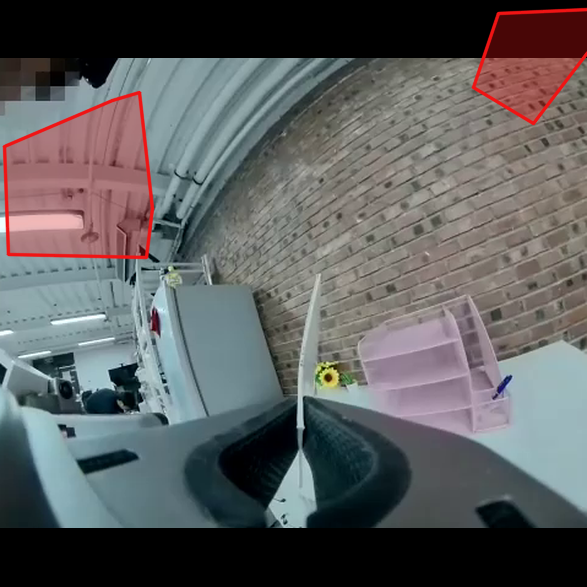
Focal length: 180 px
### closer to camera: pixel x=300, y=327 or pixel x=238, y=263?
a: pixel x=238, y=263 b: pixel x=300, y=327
b

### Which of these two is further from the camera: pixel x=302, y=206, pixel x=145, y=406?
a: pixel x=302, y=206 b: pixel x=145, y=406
b

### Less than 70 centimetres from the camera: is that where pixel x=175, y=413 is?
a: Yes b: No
b

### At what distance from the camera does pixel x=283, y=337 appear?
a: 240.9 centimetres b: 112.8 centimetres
b

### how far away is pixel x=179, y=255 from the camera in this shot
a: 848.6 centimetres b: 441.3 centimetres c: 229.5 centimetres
c

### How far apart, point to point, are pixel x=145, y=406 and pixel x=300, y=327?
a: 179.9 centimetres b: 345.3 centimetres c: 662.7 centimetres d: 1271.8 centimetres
b

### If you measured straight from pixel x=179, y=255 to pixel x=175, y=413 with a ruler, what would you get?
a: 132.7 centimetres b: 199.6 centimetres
b

